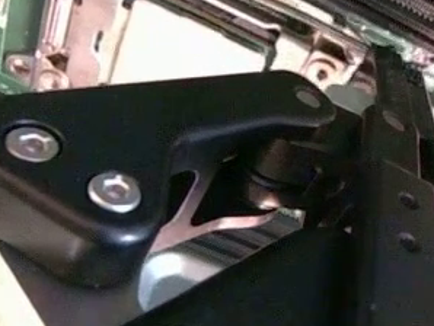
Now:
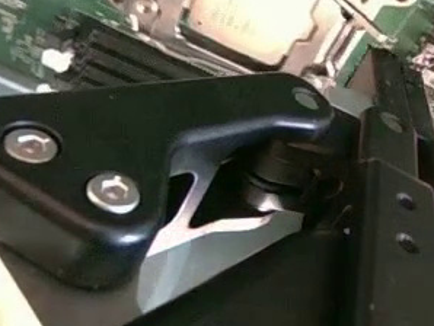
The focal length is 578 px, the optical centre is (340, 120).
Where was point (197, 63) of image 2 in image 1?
hidden
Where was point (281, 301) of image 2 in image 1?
on the gripper
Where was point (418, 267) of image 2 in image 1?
on the gripper
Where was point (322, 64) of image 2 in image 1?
hidden
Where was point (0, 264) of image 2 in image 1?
on the gripper
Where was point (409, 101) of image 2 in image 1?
on the gripper
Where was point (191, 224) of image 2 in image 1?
on the gripper
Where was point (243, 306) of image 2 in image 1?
on the gripper
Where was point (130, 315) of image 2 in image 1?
on the gripper
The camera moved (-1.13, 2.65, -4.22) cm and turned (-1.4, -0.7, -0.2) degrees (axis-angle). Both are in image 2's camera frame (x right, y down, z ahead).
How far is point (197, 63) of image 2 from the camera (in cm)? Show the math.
Same point in image 1: hidden, so can't triangulate
Depth ~ 23.8 cm
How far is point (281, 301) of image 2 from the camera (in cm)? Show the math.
Same point in image 1: it moves with the camera, so can't triangulate
Depth ~ 7.2 cm
